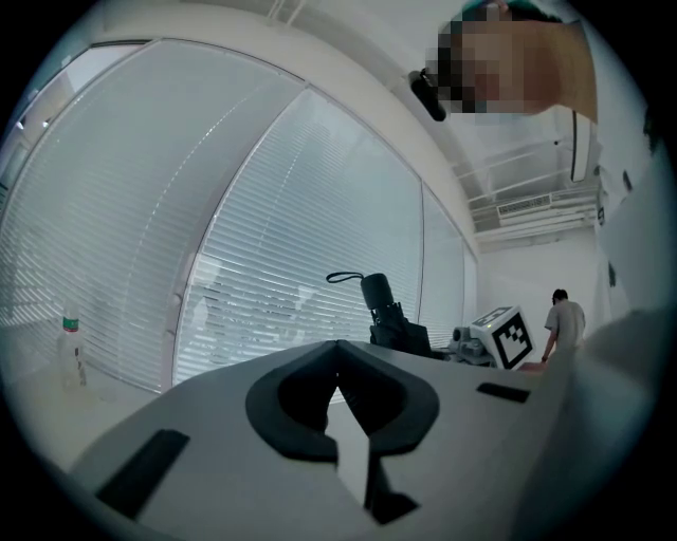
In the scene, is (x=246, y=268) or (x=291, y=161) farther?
(x=291, y=161)

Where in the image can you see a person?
(564, 321)

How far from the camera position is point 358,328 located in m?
0.65

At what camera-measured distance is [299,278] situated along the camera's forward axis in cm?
52.5

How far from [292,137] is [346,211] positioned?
1.310 ft

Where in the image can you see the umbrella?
[386,315]

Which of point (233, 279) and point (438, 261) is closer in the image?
point (233, 279)

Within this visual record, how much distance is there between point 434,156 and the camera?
5.407ft

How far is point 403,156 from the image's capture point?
3.553 ft

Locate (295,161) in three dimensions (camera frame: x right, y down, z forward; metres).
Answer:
(-0.170, -0.428, 0.548)

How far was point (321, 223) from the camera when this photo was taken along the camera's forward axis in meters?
0.59

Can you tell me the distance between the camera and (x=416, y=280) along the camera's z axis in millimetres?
963

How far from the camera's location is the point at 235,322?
394mm

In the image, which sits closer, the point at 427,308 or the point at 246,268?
the point at 246,268

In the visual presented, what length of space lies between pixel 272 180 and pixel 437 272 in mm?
1281

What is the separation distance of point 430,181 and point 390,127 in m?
0.65

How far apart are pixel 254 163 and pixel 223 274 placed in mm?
388

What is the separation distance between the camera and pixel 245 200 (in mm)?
438

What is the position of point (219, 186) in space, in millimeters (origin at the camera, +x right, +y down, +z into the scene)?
(-364, -254, 387)
